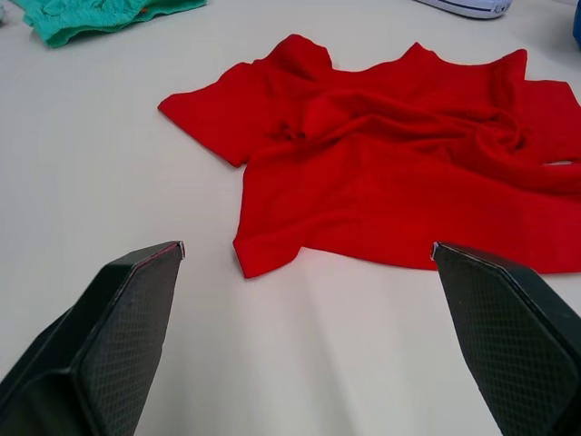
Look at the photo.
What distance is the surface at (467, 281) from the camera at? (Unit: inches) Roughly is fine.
3 inches.
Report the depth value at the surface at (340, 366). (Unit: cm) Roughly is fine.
It's 17 centimeters away.
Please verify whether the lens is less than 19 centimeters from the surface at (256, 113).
No
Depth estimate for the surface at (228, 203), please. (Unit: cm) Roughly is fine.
About 24 centimeters from the camera.
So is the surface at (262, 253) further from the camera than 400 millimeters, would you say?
No
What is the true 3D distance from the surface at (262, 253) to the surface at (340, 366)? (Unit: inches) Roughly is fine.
~3 inches
